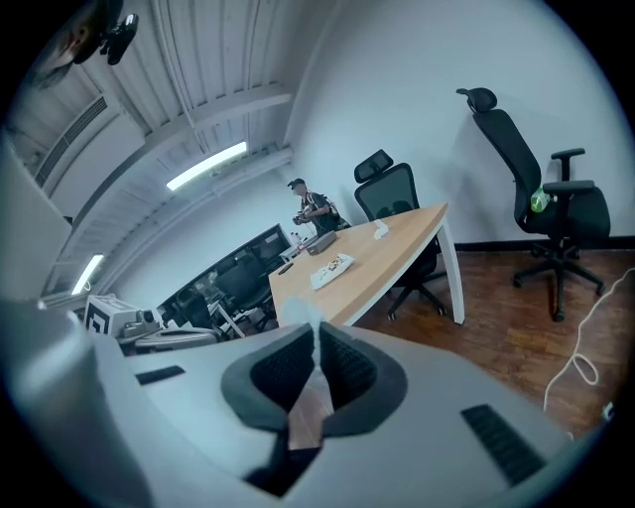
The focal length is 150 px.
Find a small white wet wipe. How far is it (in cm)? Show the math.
Location: (329, 272)
Edges: (312, 285), (349, 256)
Apparent size = √((349 − 312)² + (285 − 256)²) = 47 px
Physical size ≈ 17.5 cm
Depth = focal length × physical size / apparent size = 150 × 17.5 / 47 = 55.9 cm
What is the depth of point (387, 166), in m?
1.025
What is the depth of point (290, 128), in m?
2.146
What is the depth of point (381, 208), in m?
1.183
